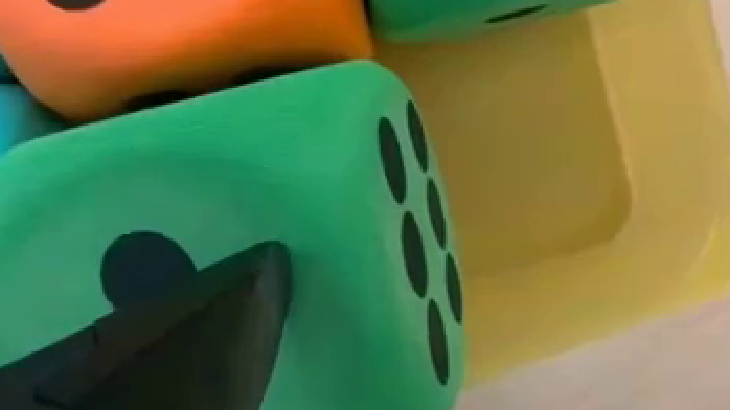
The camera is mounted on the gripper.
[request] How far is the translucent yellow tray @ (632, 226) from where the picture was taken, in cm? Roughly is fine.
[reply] 23 cm
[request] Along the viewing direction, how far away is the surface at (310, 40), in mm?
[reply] 152 mm
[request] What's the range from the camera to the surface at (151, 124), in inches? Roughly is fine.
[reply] 5 in
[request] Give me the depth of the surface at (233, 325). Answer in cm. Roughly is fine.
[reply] 9 cm
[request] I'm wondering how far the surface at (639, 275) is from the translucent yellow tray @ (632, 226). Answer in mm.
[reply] 17 mm
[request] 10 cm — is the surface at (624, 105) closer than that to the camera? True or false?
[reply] false
